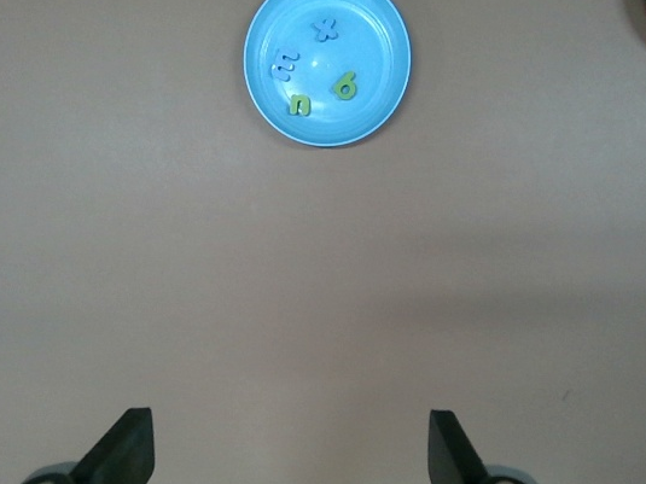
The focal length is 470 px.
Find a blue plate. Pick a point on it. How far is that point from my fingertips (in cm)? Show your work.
Where the fingertips would meet: at (290, 436), depth ≈ 16.4 cm
Blue plate: at (355, 25), depth ≈ 56.6 cm
Ahead = object depth − fingertip depth = 56.6 − 16.4 = 40.2 cm
Right of the fingertips ≈ 5.3 cm
Down from the fingertips ≈ -34.7 cm
Distance = √(ahead² + right² + down²) = √(40.2² + 5.3² + (-34.7)²) = 53.4 cm
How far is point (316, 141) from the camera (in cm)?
57.7
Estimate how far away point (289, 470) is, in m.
0.673
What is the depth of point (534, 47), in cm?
57.0
